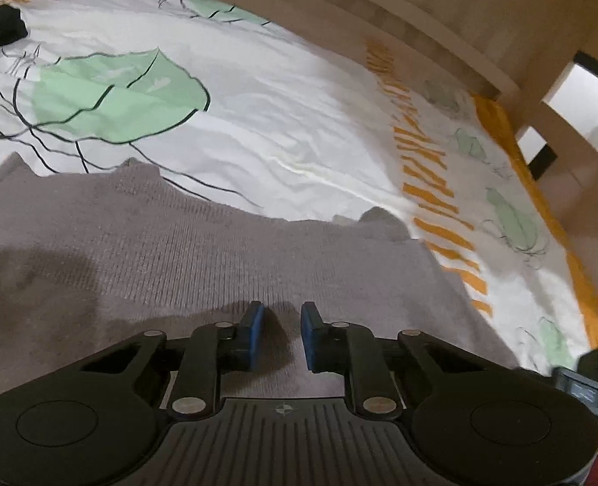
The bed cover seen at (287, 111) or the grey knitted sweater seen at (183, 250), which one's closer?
the grey knitted sweater
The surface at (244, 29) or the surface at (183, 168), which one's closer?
the surface at (183, 168)
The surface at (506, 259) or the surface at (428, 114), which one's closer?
the surface at (506, 259)
